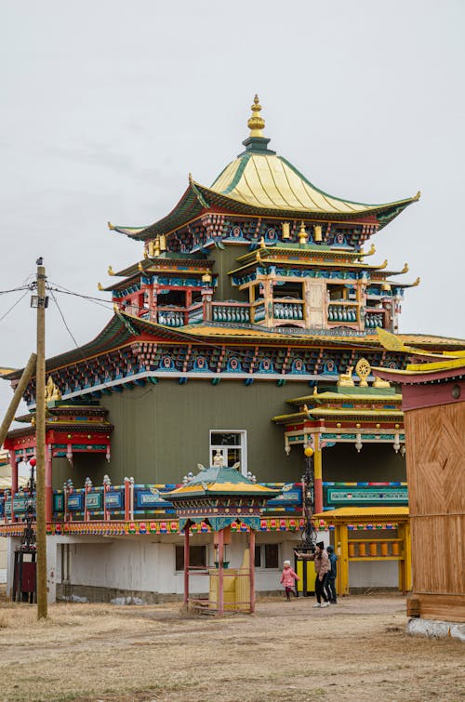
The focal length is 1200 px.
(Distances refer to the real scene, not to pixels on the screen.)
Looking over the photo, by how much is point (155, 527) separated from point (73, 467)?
25.8 ft

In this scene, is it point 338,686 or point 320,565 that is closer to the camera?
point 338,686

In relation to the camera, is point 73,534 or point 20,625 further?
point 73,534

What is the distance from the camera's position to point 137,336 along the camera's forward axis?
109 feet

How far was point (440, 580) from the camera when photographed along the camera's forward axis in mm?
20906

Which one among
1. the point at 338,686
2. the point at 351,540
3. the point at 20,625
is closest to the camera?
the point at 338,686

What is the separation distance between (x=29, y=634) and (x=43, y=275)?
28.1 ft

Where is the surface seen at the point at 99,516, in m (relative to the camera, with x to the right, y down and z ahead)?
(-3.89, 4.83, 35.03)

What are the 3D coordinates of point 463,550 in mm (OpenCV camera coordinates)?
(3912, 3385, 20328)

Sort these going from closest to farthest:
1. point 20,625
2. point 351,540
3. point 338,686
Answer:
point 338,686 → point 20,625 → point 351,540

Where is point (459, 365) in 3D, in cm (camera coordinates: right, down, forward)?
(387, 25, 2045)

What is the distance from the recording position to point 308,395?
3588 centimetres

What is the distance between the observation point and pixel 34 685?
16.7 m

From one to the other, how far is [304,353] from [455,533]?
15.6 meters

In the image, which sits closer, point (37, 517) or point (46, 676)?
point (46, 676)

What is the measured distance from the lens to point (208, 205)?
37.7 meters

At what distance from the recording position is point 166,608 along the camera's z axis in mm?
30312

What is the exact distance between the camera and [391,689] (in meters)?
15.8

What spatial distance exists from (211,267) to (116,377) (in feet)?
17.5

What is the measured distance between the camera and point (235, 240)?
1531 inches

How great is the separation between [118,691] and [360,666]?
3850mm

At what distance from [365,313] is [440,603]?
19988 millimetres

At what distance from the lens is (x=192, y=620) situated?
26297 mm
